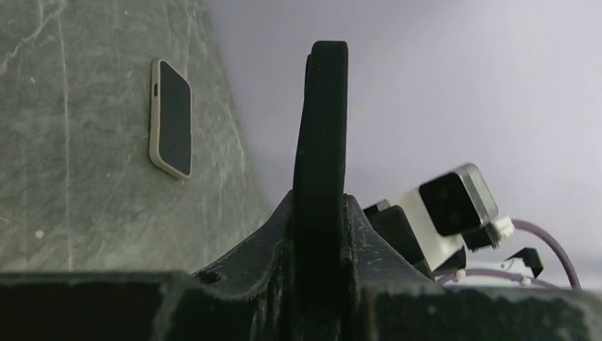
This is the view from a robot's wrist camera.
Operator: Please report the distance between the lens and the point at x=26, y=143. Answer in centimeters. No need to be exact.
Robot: 35 cm
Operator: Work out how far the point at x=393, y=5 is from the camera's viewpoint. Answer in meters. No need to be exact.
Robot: 0.76 m
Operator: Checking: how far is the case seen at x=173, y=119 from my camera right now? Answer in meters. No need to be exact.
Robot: 0.55 m
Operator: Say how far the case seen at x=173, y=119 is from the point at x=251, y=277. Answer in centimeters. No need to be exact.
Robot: 51 cm
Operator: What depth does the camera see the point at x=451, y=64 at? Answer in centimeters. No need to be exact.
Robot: 76 cm
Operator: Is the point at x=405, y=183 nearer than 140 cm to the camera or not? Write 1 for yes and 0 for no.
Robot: 1
